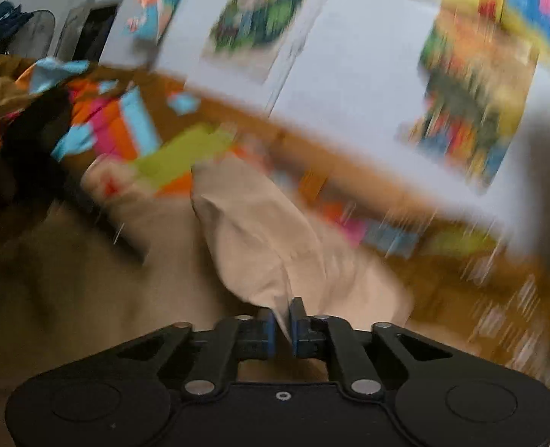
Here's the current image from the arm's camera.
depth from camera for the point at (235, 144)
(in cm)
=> 60.3
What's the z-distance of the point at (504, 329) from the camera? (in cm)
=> 25.2
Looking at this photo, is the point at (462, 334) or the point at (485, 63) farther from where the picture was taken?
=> point at (485, 63)
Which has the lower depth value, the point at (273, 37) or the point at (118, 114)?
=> point at (118, 114)
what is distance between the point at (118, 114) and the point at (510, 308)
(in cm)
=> 73.9
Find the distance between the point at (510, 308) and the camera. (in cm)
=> 26.8
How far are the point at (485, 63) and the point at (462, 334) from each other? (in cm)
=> 55.5
